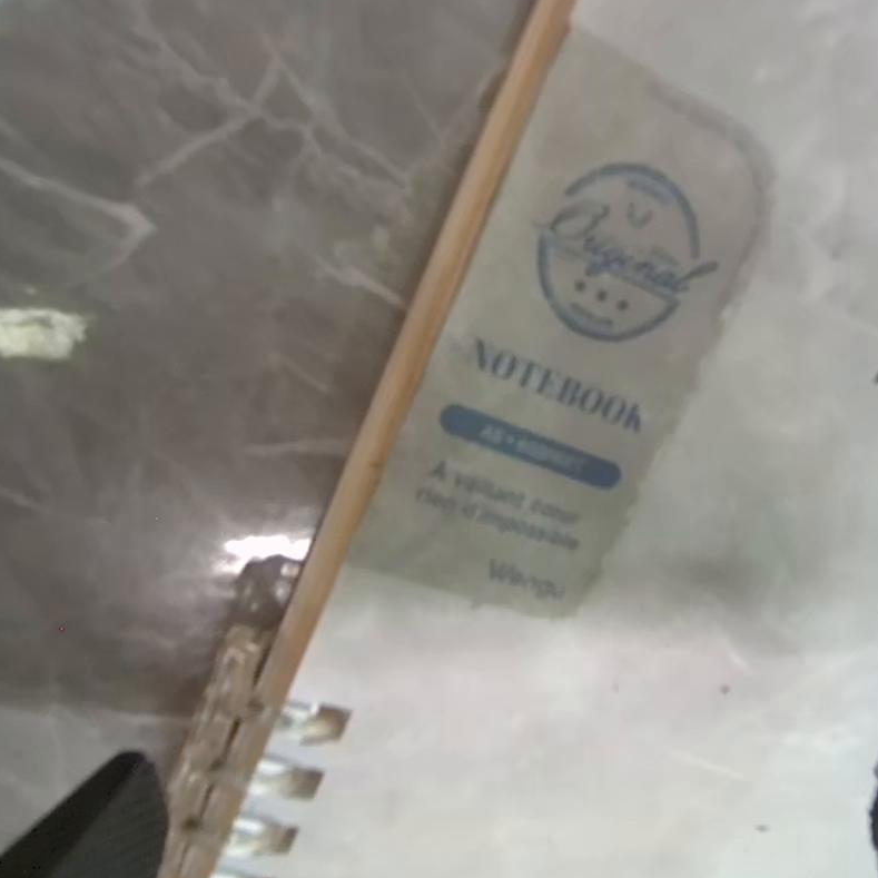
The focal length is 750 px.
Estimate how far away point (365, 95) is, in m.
0.084
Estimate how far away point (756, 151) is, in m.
0.093
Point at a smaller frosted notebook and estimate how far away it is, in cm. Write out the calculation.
Position in the image: (588, 313)
Endpoints: (469, 596), (679, 94)
Size in pixels = √((679 - 469)² + (596 - 94)²) = 544 px
True size ≈ 6.9 cm
Distance = focal length · true size / size in pixels = 750 · 6.9 / 544 = 9.5 cm
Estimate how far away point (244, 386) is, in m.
0.092
